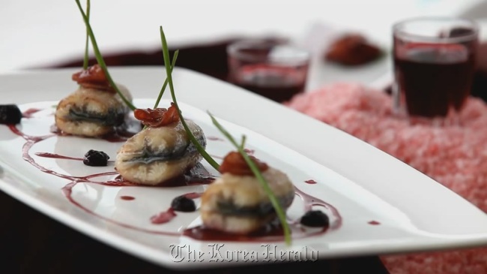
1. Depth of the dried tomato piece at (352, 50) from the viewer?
approximately 0.988 m
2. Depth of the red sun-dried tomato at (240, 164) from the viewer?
approximately 0.503 m
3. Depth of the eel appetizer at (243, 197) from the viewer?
approximately 0.496 m
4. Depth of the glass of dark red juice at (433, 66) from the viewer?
approximately 0.771 m
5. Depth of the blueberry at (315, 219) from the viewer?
approximately 0.507 m
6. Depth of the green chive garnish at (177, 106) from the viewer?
approximately 0.557 m
